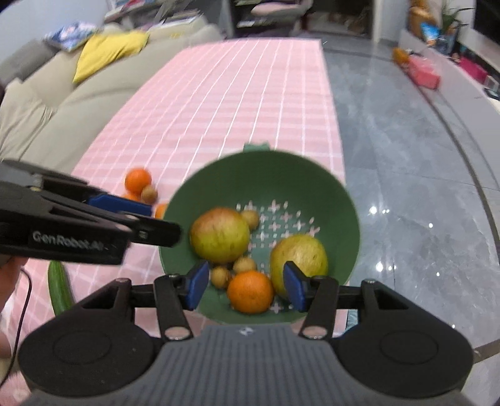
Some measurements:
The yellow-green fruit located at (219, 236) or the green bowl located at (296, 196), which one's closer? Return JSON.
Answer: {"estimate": "yellow-green fruit"}
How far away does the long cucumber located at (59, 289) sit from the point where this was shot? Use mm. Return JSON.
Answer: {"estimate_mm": 250}
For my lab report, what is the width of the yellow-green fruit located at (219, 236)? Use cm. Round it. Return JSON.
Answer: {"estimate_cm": 6}
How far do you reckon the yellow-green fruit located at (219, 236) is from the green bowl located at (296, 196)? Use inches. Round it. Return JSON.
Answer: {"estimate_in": 5}
